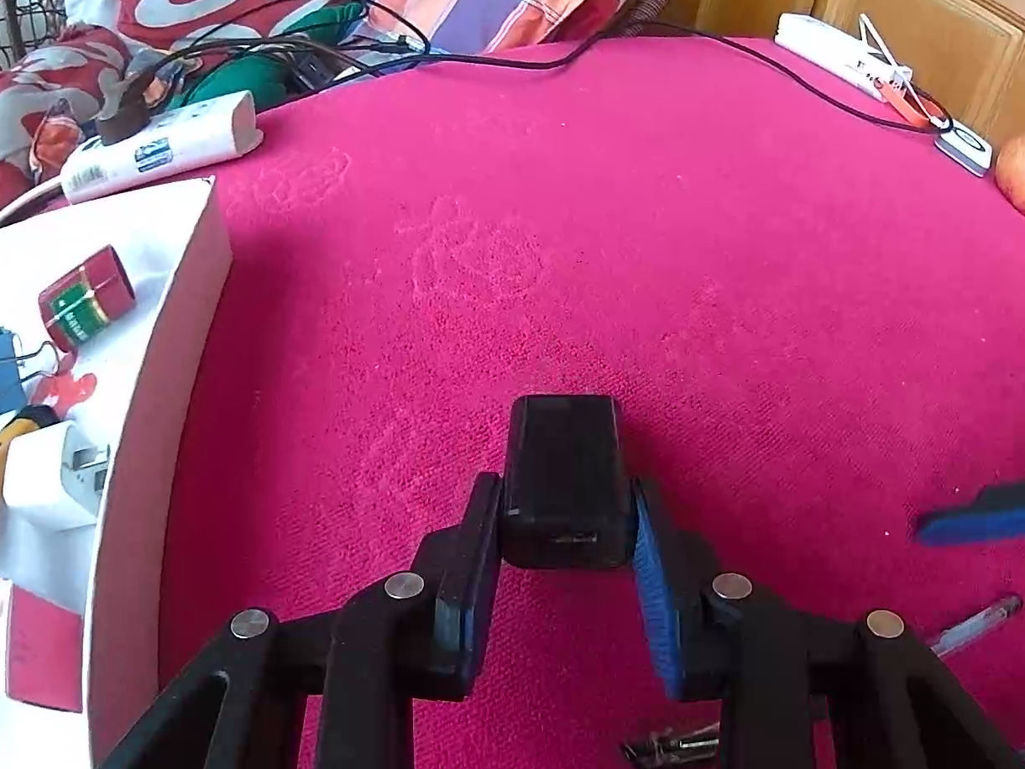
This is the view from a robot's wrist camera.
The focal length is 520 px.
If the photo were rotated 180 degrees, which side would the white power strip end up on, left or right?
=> right
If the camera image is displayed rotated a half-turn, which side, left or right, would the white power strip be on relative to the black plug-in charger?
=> right
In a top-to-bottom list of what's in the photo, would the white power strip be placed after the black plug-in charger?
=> no
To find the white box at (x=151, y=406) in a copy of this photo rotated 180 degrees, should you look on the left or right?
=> right
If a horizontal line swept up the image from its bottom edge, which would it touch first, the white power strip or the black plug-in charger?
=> the black plug-in charger
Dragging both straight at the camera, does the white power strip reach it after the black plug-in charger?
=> yes
